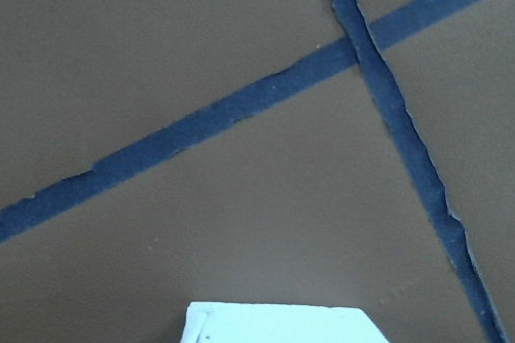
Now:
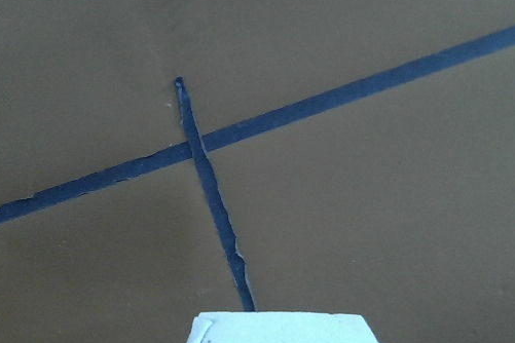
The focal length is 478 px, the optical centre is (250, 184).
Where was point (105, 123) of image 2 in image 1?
[203, 23]
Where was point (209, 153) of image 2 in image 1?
[384, 51]
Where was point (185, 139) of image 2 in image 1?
[342, 32]
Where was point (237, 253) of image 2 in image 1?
[451, 213]
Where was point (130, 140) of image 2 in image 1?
[249, 46]
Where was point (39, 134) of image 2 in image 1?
[91, 57]
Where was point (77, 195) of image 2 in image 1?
[169, 156]
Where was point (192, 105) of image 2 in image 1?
out of view
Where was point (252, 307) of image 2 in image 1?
[483, 302]
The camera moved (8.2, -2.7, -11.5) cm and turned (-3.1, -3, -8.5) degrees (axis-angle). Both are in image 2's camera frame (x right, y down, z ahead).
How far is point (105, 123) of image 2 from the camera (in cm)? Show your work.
Same point in image 1: (203, 23)
Lens distortion: small
Without the rotation = (203, 23) rotated by (3.1, 3, 8.5) degrees = (254, -9)
Disparity in x = 254 - 105 = 149 px
Pixels from centre = 254 - 250 = 4 px
Depth = (focal length * move right - pixels from centre * move ahead) / disparity = (478 * 8.2 - 4 * (-11.5)) / 149 = (3919.6 - (-46)) / 149 = 3965.6 / 149 = 26.6 cm
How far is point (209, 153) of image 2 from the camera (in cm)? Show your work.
Same point in image 1: (384, 51)
Lens distortion: small
Without the rotation = (384, 51) rotated by (3.1, 3, 8.5) degrees = (435, 44)
Disparity in x = 435 - 209 = 226 px
Pixels from centre = 435 - 250 = 185 px
Depth = (focal length * move right - pixels from centre * move ahead) / disparity = (478 * 8.2 - 185 * (-11.5)) / 226 = (3919.6 - (-2127.5)) / 226 = 6047.1 / 226 = 26.8 cm
